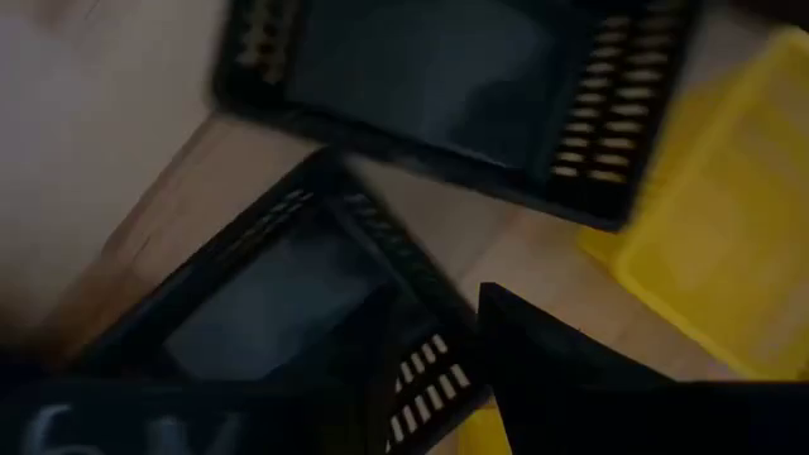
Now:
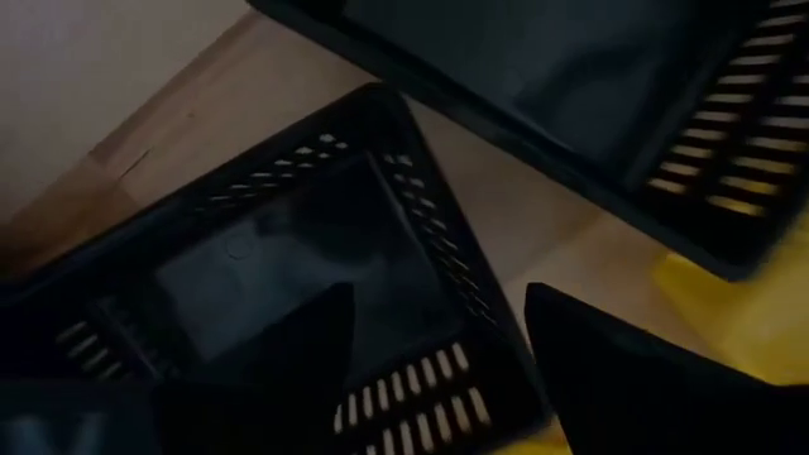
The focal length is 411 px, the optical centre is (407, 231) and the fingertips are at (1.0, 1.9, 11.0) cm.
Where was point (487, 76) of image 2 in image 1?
[411, 119]
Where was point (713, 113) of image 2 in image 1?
[581, 111]
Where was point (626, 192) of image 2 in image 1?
[536, 183]
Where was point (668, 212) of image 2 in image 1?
[567, 192]
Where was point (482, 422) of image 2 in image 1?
[464, 388]
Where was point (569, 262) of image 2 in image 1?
[509, 249]
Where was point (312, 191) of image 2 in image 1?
[293, 235]
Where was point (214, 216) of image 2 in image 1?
[218, 275]
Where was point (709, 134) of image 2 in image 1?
[583, 127]
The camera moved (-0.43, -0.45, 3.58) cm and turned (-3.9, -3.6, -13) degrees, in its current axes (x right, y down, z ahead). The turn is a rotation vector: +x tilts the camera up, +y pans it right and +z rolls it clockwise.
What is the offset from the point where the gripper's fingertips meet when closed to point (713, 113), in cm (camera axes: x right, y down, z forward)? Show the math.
Match in image 1: (581, 111)
Lens distortion: small
Without the rotation = (581, 111) rotated by (3.9, 3.6, 13) degrees = (643, 124)
Disparity in x = 643 - 713 = -70 px
Pixels from centre = 643 - 407 = 236 px
Depth = (focal length * move right - pixels from centre * move ahead) / disparity = (411 * (-0.43) - 236 * 3.58) / (-70) = (-176.73 - 844.88) / (-70) = -1021.61 / (-70) = 14.6 cm
Right of the camera: about 11.0 cm
Down from the camera: about -4.3 cm
Offset = (right, down, depth) - fingertips = (11.0, -4.3, 14.6) - (1.0, 1.9, 11.0) = (10.0, -6.2, 3.6) cm
Between the fingers? no
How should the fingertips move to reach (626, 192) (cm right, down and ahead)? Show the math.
Match in image 1: (536, 183)
Lens distortion: small
Without the rotation = (536, 183) rotated by (3.9, 3.6, 13) degrees = (577, 188)
Disparity in x = 577 - 626 = -49 px
Pixels from centre = 577 - 407 = 170 px
Depth = (focal length * move right - pixels from centre * move ahead) / disparity = (411 * (-0.43) - 170 * 3.58) / (-49) = (-176.73 - 608.6) / (-49) = -785.33 / (-49) = 16.0 cm
Right of the camera = (x - centre x) * depth / focal length = (626 - 407) * 16.0 / 411 = 8.5 cm
Down from the camera = (y - centre y) * depth / focal length = (192 - 231) * 16.0 / 411 = -1.5 cm
Offset = (right, down, depth) - fingertips = (8.5, -1.5, 16.0) - (1.0, 1.9, 11.0) = (7.5, -3.4, 5.0) cm
Between the fingers? no
